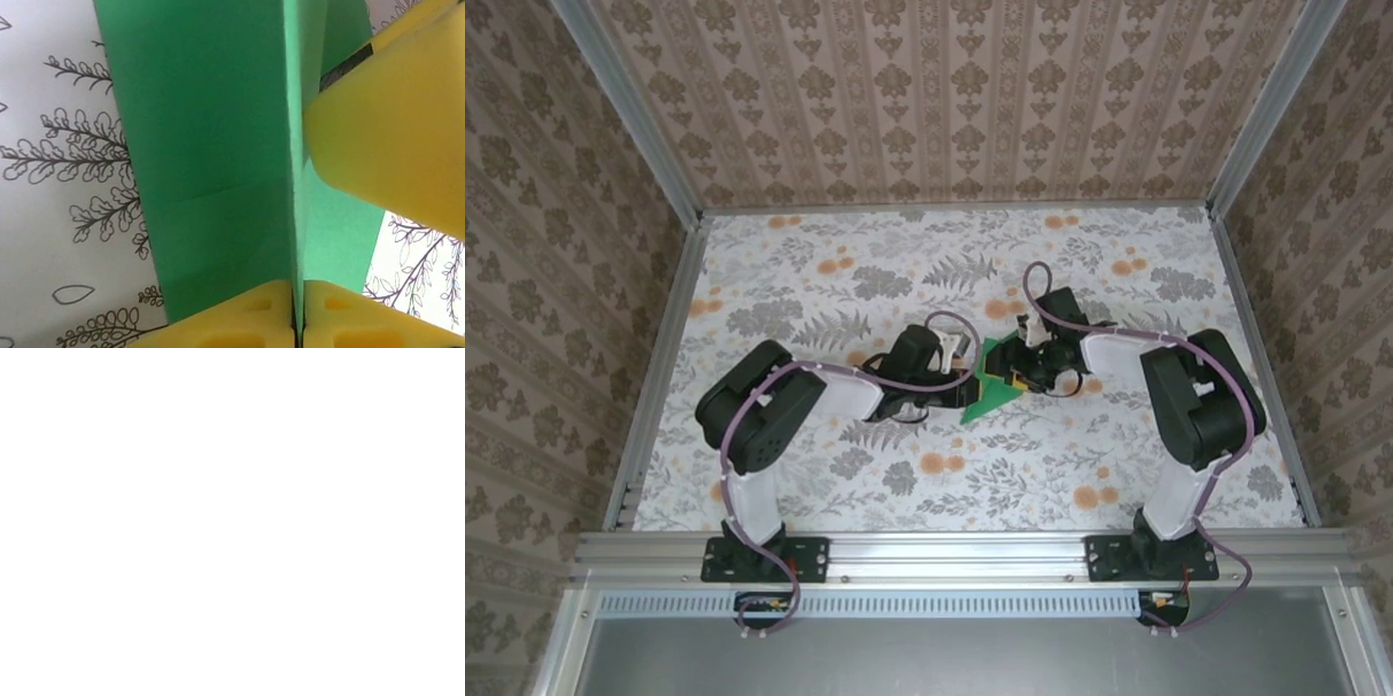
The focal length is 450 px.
Question: Which side of the fingers is the green paper at (207, 33) on, and how far over? (in cm) No need to be exact. Number only. Use signs: + is right.
Answer: -2

Question: In the gripper's camera frame: up or down to point at the green paper at (207, 33)?
Answer: up

Question: How far does the hand have to reach forward to get level with the green paper at (207, 33)? (in cm) No need to be exact. Number only.
Answer: 4

